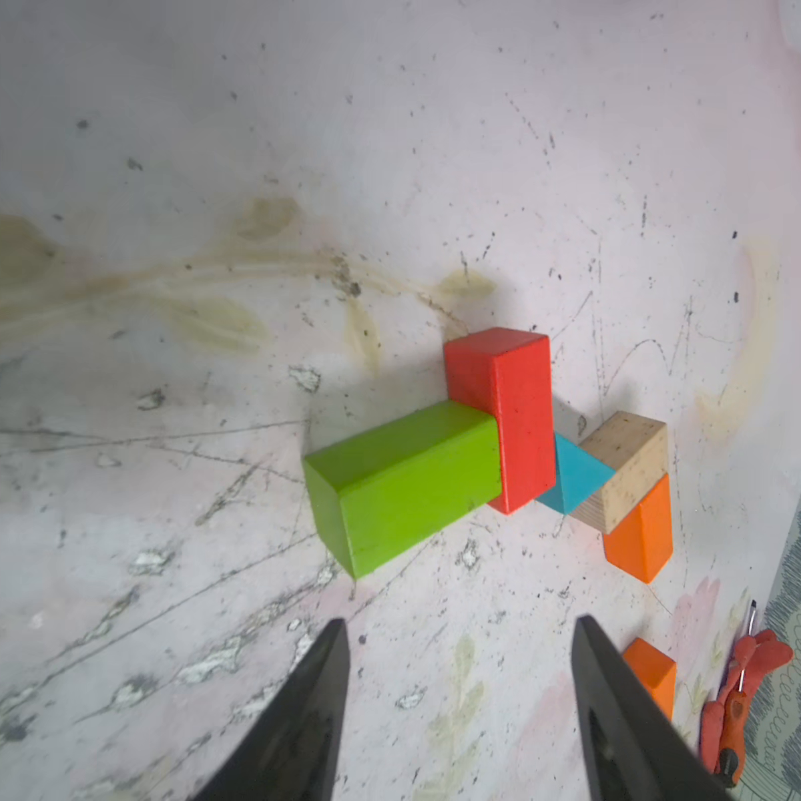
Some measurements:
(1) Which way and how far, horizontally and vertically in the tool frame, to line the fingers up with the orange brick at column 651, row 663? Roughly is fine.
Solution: 13 cm right, 22 cm down
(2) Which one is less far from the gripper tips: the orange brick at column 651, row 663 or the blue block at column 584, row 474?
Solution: The blue block
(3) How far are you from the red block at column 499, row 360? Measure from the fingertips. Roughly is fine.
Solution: About 8 cm
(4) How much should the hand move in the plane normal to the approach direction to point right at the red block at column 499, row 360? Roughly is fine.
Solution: 1 cm right, 3 cm up
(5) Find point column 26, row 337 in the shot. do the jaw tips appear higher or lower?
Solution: Lower
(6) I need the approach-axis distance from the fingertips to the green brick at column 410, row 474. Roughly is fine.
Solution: About 5 cm
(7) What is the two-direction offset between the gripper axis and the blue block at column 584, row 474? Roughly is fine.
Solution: 5 cm right, 3 cm down
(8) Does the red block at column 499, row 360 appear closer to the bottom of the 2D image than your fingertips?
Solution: No
